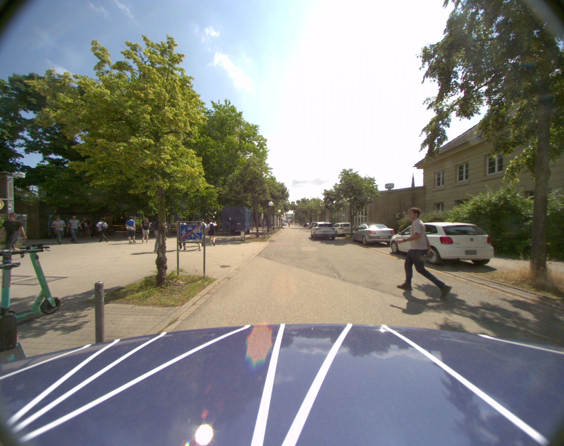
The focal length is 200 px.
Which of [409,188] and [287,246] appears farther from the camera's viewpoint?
[409,188]

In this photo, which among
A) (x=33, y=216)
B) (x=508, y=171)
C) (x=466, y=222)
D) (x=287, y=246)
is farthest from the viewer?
(x=33, y=216)

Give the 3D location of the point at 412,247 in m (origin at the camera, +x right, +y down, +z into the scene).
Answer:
(2.55, 0.44, 3.90)

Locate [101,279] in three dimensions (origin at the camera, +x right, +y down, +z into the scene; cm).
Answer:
(-524, 157, 570)

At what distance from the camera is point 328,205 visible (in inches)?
1155

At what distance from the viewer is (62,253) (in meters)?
9.81

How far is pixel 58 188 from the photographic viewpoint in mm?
17174

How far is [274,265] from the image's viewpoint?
7.94 metres

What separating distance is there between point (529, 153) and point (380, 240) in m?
7.09

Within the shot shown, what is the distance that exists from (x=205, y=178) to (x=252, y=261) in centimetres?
1791

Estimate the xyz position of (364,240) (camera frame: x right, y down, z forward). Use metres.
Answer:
(5.24, 0.96, 12.77)

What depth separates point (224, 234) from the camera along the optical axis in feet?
75.2

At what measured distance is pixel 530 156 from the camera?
17.1 feet

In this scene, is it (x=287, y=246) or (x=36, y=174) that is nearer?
(x=287, y=246)

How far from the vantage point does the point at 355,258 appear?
9.13 metres

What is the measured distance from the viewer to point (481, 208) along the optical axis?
925 centimetres

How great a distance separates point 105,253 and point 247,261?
7.54 metres

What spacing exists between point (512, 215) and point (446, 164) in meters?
12.1

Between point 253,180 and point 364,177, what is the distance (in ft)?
33.4

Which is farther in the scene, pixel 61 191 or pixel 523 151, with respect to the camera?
pixel 61 191

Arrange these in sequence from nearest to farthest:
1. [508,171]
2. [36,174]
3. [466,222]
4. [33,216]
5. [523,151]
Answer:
[523,151], [508,171], [466,222], [33,216], [36,174]

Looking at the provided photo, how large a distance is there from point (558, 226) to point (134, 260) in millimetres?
16991

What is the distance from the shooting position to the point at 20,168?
59.6ft
